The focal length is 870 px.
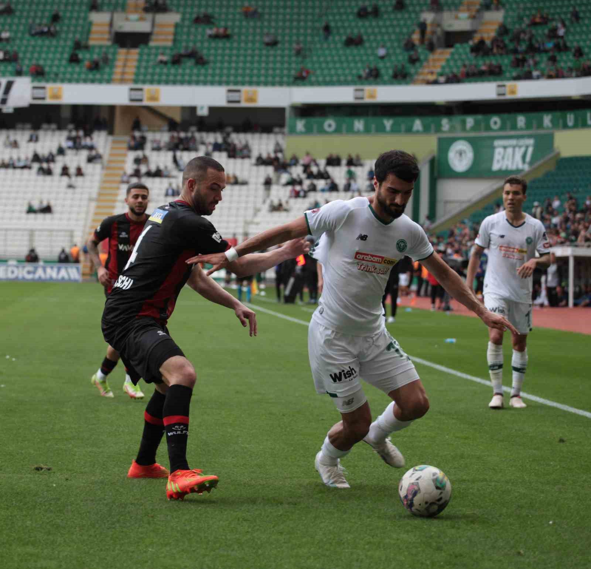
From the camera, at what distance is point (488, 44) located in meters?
49.9

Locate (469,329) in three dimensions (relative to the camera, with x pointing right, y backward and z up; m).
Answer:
(3.95, -19.72, -1.02)

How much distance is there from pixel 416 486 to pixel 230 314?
18.6 m

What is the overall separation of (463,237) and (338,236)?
32096 millimetres

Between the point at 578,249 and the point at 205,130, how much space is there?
3057 centimetres

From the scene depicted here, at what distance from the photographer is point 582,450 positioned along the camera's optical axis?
22.5 ft

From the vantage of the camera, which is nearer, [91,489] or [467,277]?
[91,489]

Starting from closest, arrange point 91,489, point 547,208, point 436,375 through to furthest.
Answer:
1. point 91,489
2. point 436,375
3. point 547,208

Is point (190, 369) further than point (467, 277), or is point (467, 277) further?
point (467, 277)

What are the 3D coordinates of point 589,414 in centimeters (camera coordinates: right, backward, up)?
(291, -860, -129)

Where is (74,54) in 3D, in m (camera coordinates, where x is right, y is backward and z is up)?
(-13.66, -53.56, 14.18)

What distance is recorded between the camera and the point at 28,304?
2512 cm

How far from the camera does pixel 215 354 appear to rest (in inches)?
547

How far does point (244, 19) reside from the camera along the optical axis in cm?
5600

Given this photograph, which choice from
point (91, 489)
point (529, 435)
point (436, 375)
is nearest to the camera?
point (91, 489)

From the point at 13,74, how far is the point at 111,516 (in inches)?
2037

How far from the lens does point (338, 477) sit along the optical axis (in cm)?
562

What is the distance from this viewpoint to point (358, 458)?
659 centimetres

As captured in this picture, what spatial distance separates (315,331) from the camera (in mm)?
5570

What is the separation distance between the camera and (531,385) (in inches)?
424

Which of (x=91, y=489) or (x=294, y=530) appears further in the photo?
(x=91, y=489)

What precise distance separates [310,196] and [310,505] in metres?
42.2

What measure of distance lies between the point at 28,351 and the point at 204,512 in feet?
31.8
